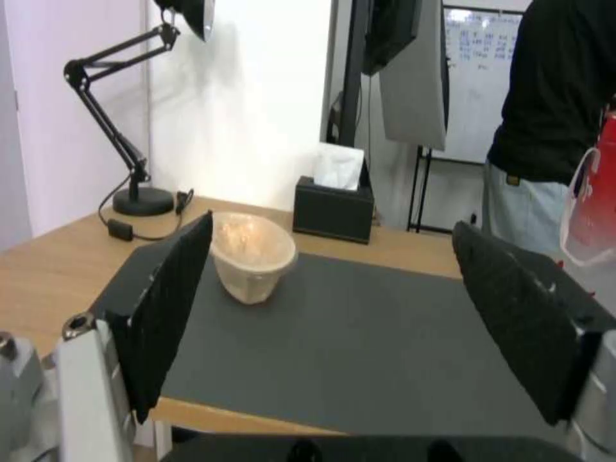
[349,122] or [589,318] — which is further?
[349,122]

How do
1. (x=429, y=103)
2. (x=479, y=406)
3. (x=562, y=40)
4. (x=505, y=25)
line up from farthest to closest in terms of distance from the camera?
(x=505, y=25), (x=429, y=103), (x=562, y=40), (x=479, y=406)

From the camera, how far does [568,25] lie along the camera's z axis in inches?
42.27

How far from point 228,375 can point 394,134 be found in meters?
2.08

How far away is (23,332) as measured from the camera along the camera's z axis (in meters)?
0.39

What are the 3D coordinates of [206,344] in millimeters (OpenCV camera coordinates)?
(-130, 111, 411)

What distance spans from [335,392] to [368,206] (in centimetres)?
46.6

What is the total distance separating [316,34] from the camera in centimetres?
85.8

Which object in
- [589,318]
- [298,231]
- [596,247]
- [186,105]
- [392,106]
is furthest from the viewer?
[392,106]

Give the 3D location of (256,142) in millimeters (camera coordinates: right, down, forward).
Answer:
(-147, -205, 940)

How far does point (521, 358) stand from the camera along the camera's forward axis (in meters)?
0.09

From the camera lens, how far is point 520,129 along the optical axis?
1.23m

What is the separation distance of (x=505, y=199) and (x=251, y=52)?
1.10 m

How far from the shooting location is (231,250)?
1.901 feet

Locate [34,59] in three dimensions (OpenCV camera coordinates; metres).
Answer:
(-0.811, -0.389, 0.928)

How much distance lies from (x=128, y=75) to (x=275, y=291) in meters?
0.73

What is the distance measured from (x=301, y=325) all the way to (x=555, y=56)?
1.24m

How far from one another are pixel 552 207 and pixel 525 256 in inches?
53.98

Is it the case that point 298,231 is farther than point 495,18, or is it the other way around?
point 495,18

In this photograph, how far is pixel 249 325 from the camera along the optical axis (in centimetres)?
45.5

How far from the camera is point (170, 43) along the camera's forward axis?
0.76m

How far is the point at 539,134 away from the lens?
3.855 ft
